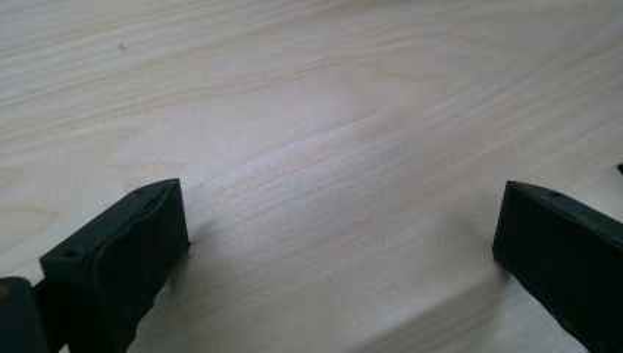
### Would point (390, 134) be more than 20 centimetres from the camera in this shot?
nope

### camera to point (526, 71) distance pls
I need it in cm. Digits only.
12.8

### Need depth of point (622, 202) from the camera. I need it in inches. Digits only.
4.1

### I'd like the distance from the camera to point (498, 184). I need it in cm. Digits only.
10.7

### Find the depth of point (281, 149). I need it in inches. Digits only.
4.5

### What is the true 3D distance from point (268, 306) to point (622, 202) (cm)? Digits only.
11.8

